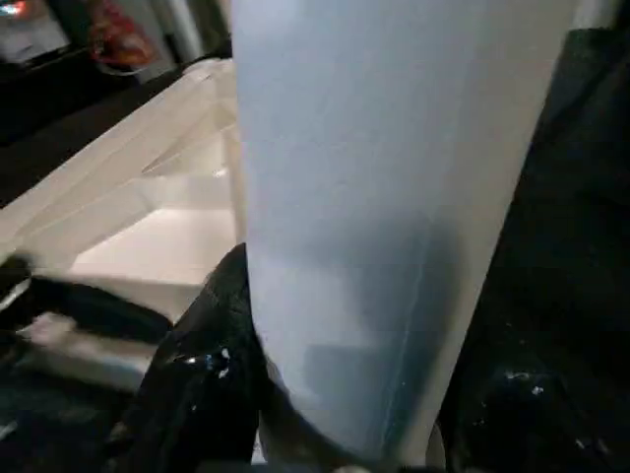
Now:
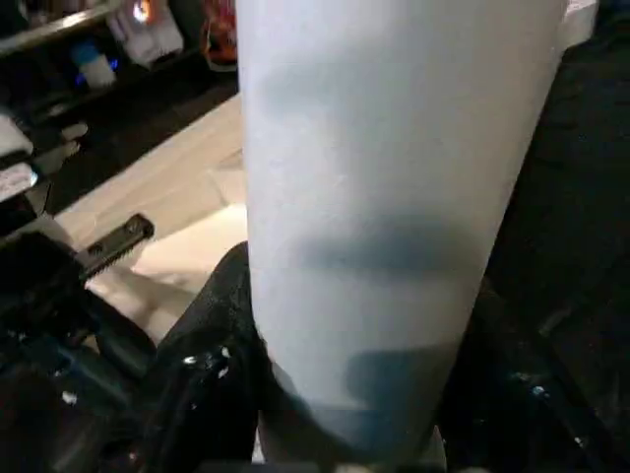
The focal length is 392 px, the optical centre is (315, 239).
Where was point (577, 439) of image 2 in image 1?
on the gripper
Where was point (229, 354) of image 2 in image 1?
on the gripper
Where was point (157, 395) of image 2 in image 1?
on the gripper
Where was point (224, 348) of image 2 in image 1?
on the gripper
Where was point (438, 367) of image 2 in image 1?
on the gripper
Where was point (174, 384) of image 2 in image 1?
on the gripper
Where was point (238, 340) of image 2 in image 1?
on the gripper
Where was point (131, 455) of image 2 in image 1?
on the gripper
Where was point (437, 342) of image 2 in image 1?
on the gripper
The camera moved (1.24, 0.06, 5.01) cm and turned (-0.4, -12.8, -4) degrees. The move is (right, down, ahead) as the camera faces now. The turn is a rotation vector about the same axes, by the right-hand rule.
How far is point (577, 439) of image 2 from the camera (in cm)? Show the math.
In image 1: it moves with the camera, so can't triangulate
Depth ≈ 5.2 cm
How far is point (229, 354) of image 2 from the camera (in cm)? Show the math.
In image 1: it moves with the camera, so can't triangulate
Depth ≈ 6.2 cm
